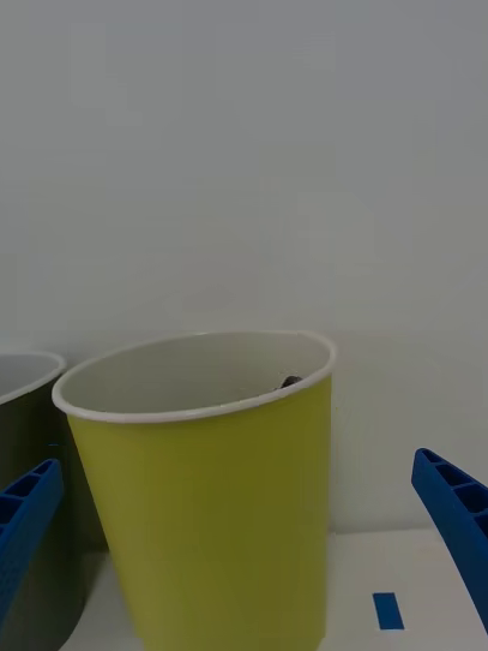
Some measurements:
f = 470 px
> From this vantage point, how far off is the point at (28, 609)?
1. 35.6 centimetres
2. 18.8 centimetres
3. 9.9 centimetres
1
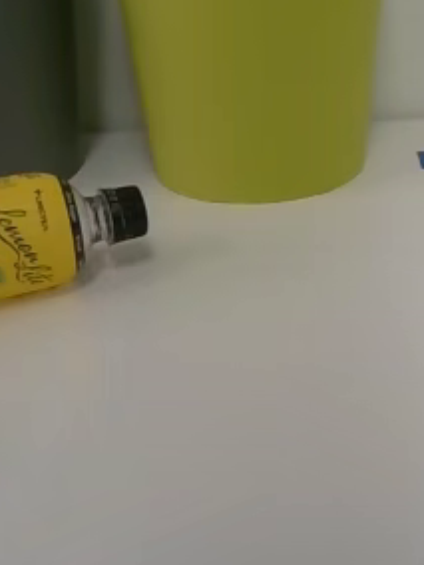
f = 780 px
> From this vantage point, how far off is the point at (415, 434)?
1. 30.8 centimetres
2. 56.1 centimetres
1
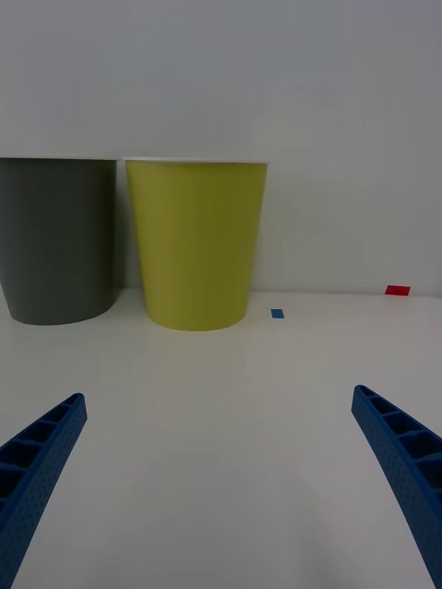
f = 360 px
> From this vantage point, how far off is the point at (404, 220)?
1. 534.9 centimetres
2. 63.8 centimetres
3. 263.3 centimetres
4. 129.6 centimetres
2
